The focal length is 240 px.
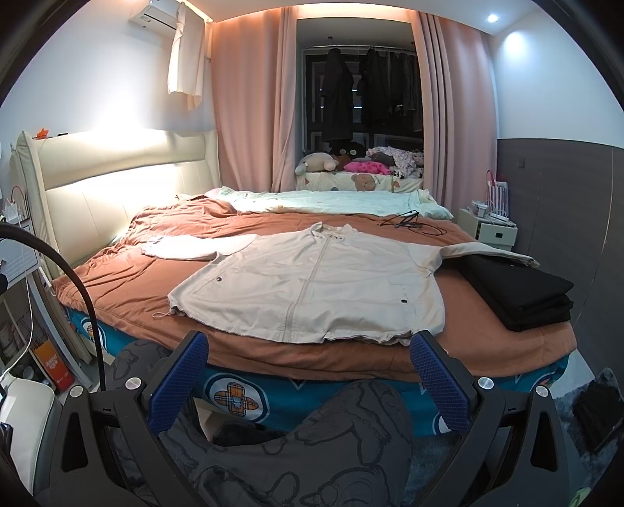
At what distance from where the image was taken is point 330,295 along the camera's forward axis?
0.476 meters

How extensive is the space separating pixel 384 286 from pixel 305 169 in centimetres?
165.8

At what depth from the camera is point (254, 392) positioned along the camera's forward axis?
0.432m

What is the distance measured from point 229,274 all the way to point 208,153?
1761mm

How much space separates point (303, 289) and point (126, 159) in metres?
1.322

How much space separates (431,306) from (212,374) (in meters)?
0.464

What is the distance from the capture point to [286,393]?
418 mm

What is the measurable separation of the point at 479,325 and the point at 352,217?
99.1 cm

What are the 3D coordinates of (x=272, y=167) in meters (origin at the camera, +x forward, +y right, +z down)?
(1.897, -0.307, -0.829)

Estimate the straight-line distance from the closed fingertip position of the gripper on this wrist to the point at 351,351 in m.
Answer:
0.267

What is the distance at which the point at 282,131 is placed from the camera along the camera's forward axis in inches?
67.26

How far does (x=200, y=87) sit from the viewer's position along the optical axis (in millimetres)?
1379

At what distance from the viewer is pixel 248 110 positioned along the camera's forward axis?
1707 millimetres

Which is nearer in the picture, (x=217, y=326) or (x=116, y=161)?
(x=217, y=326)

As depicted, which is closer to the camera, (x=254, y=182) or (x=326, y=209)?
(x=326, y=209)

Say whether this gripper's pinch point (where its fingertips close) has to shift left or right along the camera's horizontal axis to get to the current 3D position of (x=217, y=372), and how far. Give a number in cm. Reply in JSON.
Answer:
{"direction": "left", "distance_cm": 18.7}

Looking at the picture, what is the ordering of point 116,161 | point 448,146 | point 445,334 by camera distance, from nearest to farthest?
point 445,334
point 116,161
point 448,146

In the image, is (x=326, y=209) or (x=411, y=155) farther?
(x=411, y=155)

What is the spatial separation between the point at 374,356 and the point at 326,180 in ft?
5.924

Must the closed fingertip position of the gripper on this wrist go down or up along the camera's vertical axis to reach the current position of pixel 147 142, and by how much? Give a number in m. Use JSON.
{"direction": "up", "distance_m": 0.821}

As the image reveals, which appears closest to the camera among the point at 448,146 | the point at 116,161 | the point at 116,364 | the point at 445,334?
the point at 116,364

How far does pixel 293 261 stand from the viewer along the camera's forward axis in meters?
0.661

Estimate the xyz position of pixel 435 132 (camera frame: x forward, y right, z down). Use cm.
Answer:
(149.8, 99.9, -104.7)

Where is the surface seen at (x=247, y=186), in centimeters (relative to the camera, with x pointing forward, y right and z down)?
(198.3, -53.7, -69.1)

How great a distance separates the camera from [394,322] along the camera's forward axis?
0.382m

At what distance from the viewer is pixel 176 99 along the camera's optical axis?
1378 millimetres

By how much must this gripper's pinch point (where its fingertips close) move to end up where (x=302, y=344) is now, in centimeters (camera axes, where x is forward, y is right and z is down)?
(24.8, -1.1, 9.2)
